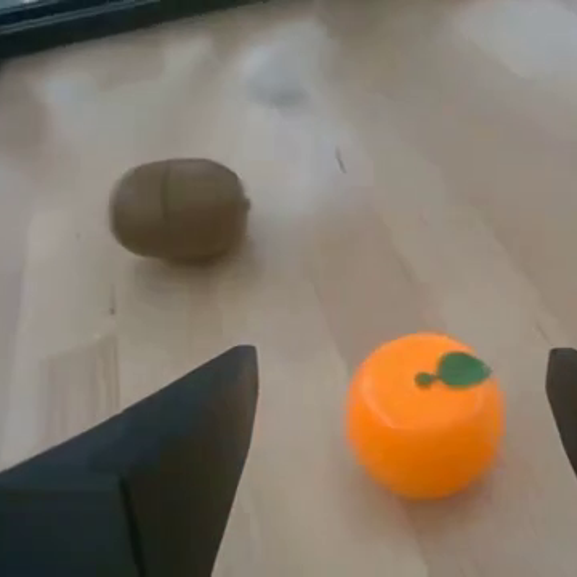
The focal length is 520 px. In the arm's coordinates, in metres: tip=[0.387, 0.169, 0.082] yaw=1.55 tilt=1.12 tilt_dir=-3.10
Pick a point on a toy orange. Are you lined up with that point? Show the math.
Toy orange: pixel (423, 398)
Spot straight below the gripper: (426, 488)
Offset right in the picture ~ 0.002 m
Offset up in the picture ~ 0.021 m
Picture right, in the arm's axes = (cos(yaw), sin(yaw)) = (cos(1.55), sin(1.55)) = (0.021, 1.000)
Picture up, in the arm's axes = (-sin(yaw), cos(yaw)) = (-1.000, 0.021)
Move = offset right * picture right + offset up * picture up = 0.002 * (0.021, 1.000) + 0.021 * (-1.000, 0.021) = (-0.021, 0.002) m
New position = tip + move = (0.387, 0.169) + (-0.021, 0.002) = (0.366, 0.171) m
Distance to move = sqrt((-0.021)**2 + 0.002**2) = 0.021 m
Lined up (within 0.02 m)? 0.021 >= 0.02, so no
